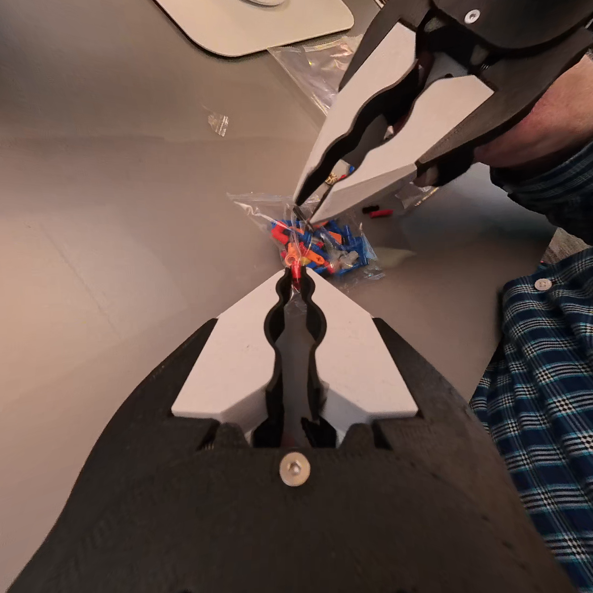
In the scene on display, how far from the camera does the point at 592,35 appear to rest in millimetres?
99

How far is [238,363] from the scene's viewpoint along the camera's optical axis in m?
0.077

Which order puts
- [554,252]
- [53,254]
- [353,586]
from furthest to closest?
[554,252] → [53,254] → [353,586]

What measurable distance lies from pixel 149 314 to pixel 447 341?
22.1 cm

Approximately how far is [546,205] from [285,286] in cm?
26.3

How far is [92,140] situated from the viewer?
15.9 cm

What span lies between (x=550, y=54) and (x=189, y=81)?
22.5cm

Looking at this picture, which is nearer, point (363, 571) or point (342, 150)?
point (363, 571)

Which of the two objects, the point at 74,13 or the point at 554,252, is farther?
the point at 554,252

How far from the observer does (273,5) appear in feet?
0.837

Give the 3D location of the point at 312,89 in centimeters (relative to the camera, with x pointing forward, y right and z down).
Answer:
(24.3, 1.6, -20.2)

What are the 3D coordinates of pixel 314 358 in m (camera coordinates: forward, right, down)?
(0.078, 0.006, 0.020)

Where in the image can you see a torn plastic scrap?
(218, 123)

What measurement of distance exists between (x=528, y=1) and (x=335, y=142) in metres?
0.091

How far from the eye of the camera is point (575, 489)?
141 millimetres

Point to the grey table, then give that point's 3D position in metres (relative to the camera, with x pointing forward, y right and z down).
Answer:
(128, 224), at (0.151, -0.102, -0.044)

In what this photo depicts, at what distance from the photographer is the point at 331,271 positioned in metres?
0.179

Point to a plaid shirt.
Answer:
[545,385]

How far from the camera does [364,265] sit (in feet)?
0.648

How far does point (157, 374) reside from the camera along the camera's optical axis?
0.240 feet
